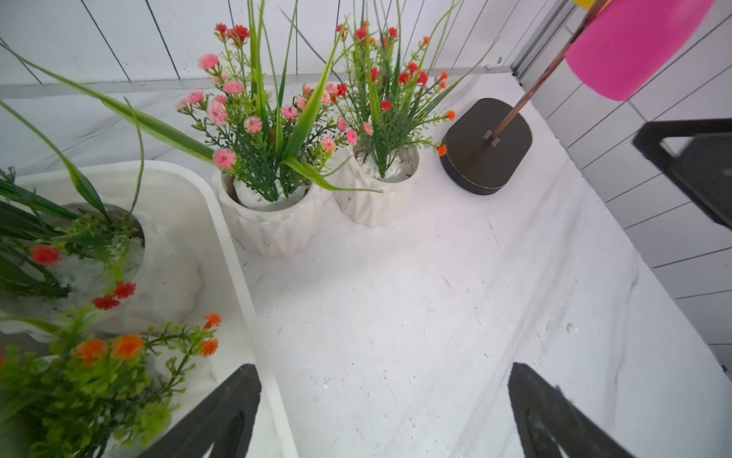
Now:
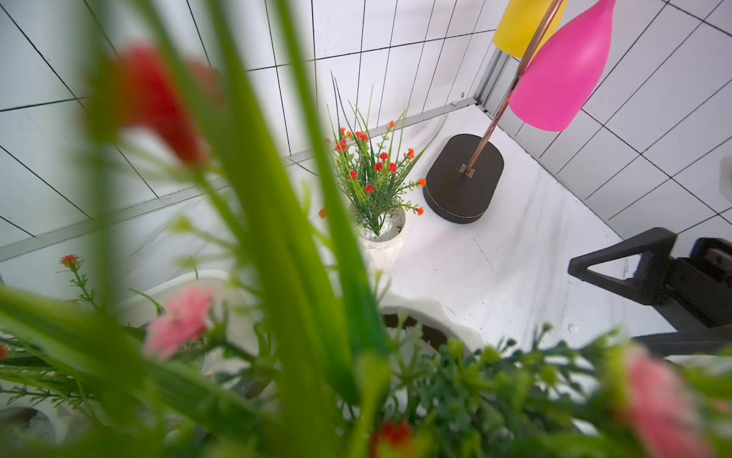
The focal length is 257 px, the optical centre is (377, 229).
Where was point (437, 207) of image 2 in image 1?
[452, 169]
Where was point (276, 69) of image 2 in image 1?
out of view
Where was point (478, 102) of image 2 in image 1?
[515, 73]
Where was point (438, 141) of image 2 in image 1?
[465, 102]
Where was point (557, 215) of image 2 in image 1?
[576, 209]
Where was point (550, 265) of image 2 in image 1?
[559, 260]
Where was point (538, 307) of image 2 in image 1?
[539, 299]
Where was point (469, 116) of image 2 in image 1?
[503, 84]
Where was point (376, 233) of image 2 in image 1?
[382, 173]
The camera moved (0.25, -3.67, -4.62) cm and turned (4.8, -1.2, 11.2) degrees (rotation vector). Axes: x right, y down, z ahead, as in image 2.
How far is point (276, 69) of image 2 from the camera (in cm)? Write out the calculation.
Match in image 1: out of view, so can't triangulate
Depth by eye ≈ 35.0 cm
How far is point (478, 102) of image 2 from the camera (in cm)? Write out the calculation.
Match in image 1: (515, 73)
Lens distortion: small, but non-square pixels can throw off triangulation
Depth by eye ≈ 65.9 cm
